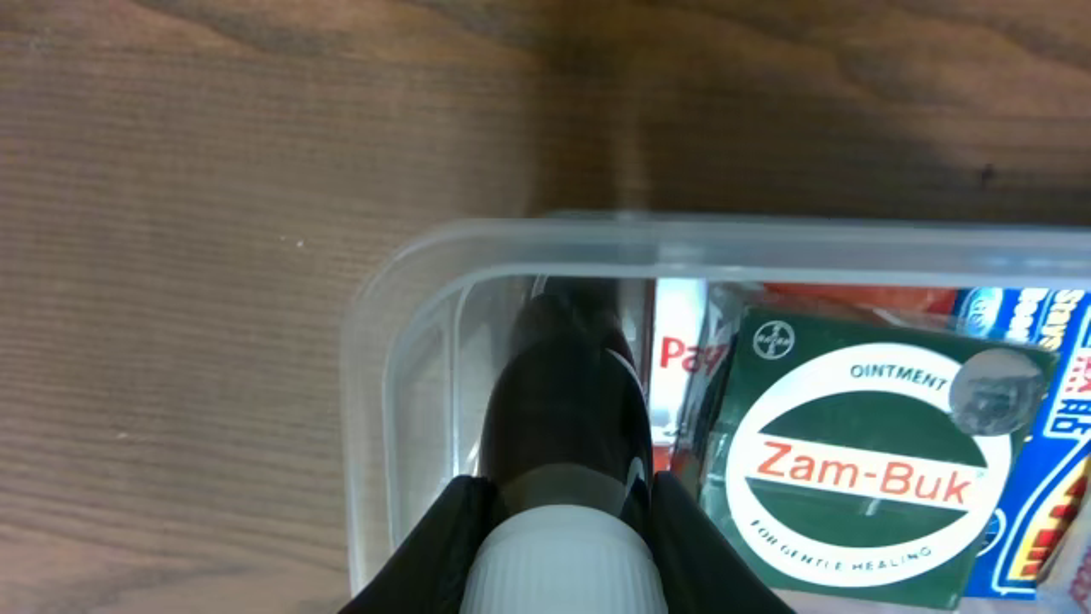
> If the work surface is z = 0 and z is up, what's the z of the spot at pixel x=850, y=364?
Measured up from the work surface, the spot at pixel x=850, y=364 is at 4.5 centimetres.
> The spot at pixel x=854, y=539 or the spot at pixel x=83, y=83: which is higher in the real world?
Of the spot at pixel x=854, y=539 and the spot at pixel x=83, y=83, the spot at pixel x=854, y=539 is higher.
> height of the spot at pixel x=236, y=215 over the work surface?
Measured up from the work surface, the spot at pixel x=236, y=215 is at 0.0 centimetres.
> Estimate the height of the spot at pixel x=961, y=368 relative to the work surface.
Measured up from the work surface, the spot at pixel x=961, y=368 is at 4.6 centimetres.
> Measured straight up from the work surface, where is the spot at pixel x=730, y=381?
Measured up from the work surface, the spot at pixel x=730, y=381 is at 4.5 centimetres.
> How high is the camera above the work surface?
The lens's height over the work surface is 16.6 centimetres.
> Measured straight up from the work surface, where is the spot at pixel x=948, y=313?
The spot at pixel x=948, y=313 is 2.7 centimetres above the work surface.
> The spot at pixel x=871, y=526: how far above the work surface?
The spot at pixel x=871, y=526 is 4.9 centimetres above the work surface.
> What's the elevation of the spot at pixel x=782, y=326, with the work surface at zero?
Measured up from the work surface, the spot at pixel x=782, y=326 is at 4.3 centimetres.
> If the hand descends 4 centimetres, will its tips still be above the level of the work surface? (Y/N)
Y
